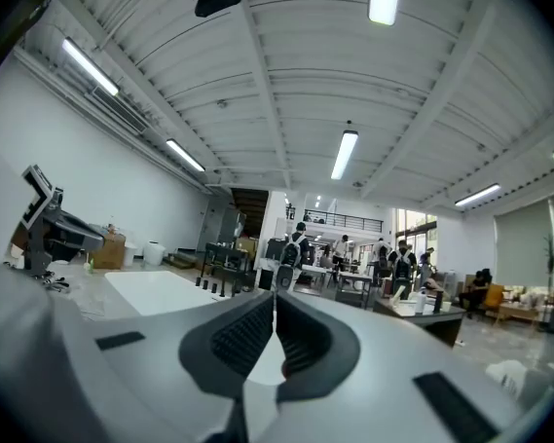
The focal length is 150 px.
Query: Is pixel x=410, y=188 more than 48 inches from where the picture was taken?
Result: Yes
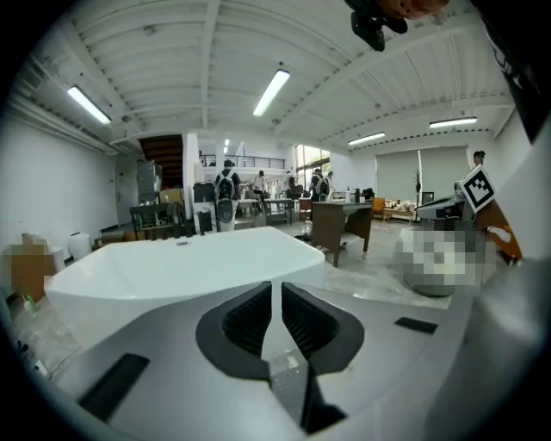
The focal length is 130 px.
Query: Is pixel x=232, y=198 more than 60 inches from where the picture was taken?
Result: Yes
